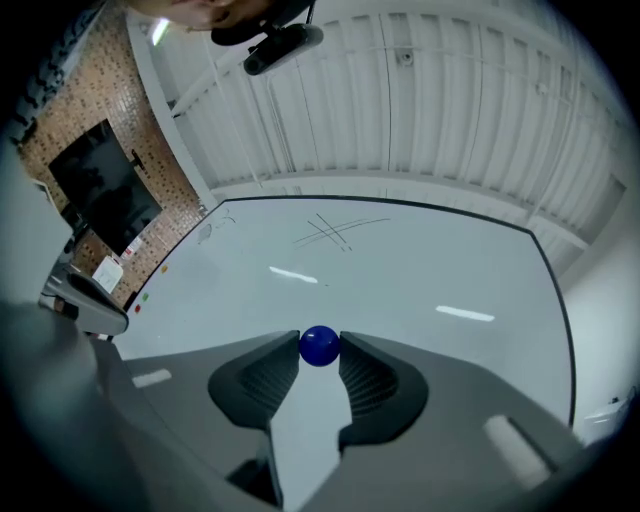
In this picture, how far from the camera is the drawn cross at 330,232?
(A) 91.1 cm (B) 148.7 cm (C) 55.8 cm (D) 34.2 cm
D

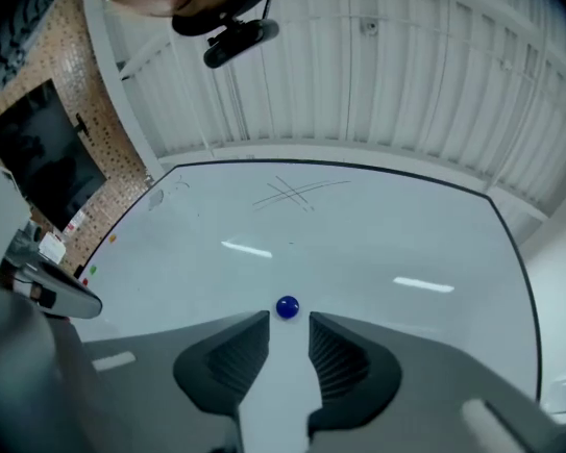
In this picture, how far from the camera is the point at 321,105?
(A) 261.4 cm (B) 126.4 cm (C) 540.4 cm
B

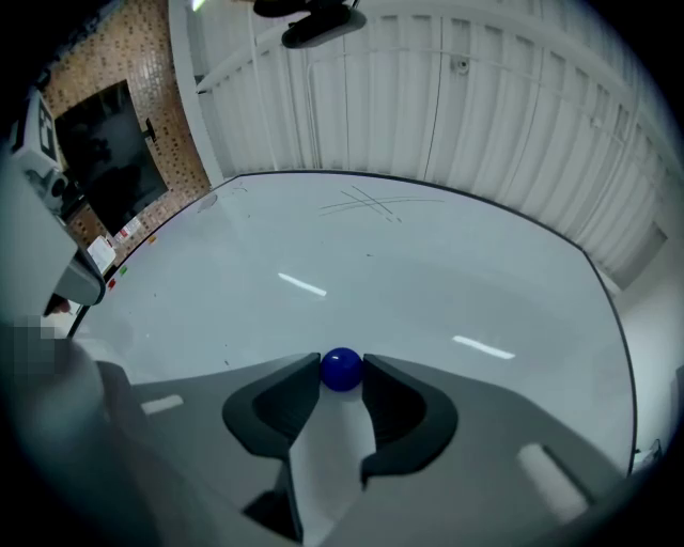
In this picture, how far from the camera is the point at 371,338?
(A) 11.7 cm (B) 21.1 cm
A

